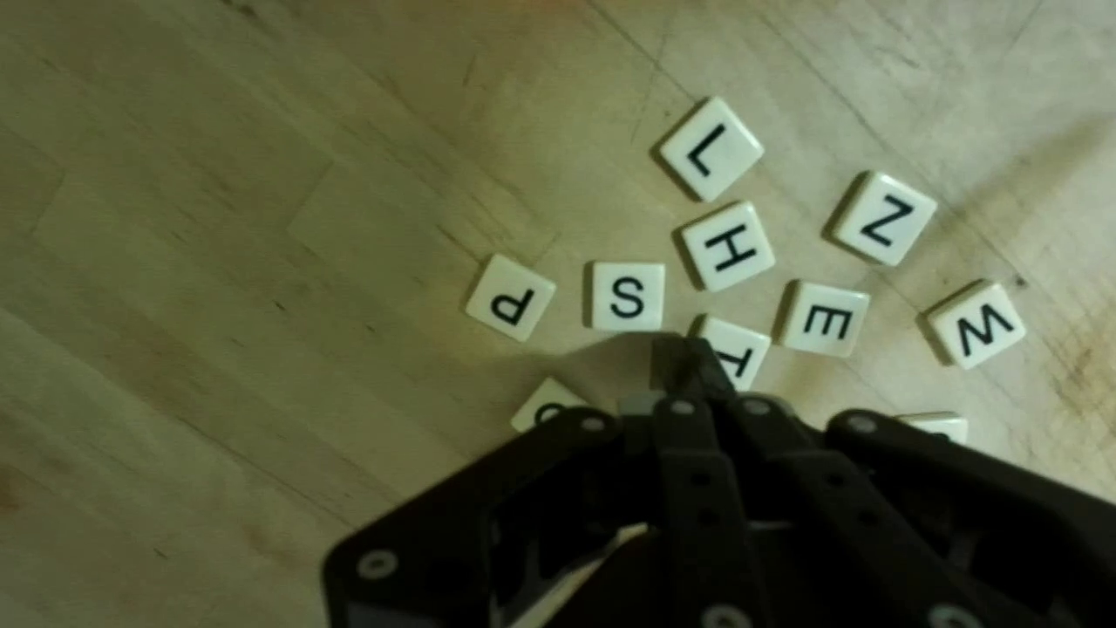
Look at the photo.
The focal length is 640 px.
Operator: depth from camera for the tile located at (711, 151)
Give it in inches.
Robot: It's roughly 6.1 in from the lens.
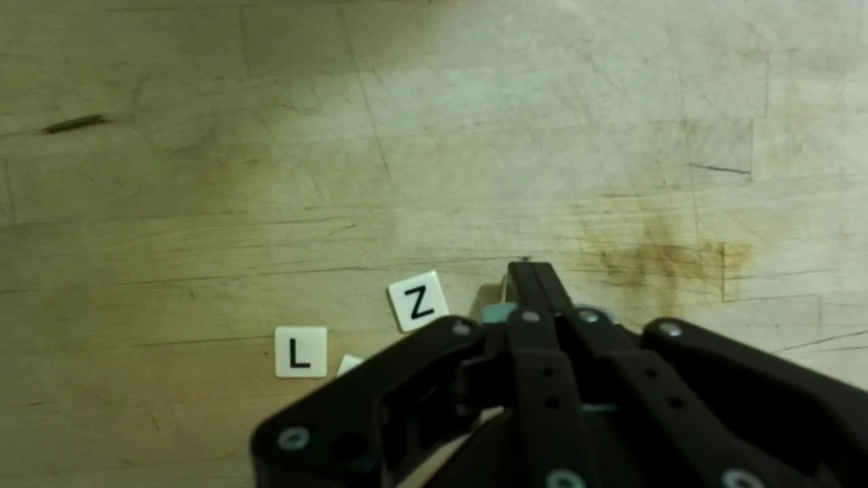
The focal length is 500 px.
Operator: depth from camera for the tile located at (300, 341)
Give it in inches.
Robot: It's roughly 7.2 in from the lens.
